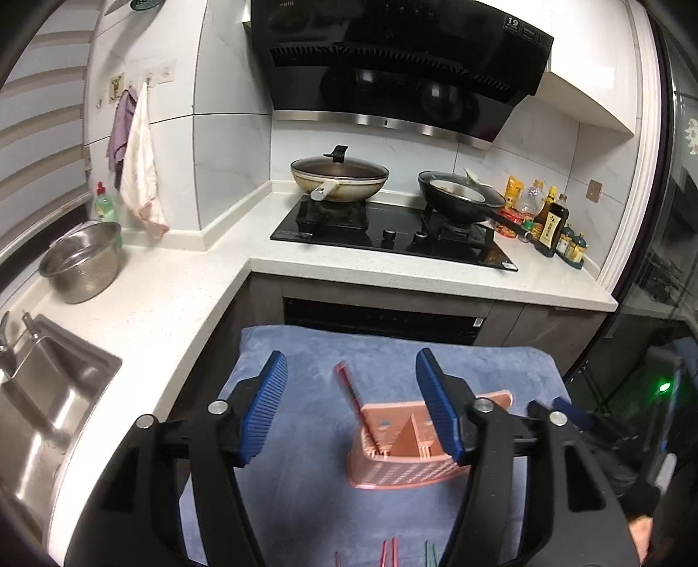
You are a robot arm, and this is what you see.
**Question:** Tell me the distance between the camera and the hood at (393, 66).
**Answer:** about 64.8 cm

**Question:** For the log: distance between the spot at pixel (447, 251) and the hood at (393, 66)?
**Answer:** about 63.4 cm

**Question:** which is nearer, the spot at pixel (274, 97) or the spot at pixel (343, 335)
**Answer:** the spot at pixel (343, 335)

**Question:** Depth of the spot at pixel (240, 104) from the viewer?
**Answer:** about 64.0 cm

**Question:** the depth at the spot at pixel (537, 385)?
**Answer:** about 43.5 cm

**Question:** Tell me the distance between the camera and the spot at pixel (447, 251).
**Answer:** about 76.0 cm

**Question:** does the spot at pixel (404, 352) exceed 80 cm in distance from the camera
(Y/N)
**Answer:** N

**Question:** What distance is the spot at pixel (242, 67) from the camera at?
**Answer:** about 56.5 cm

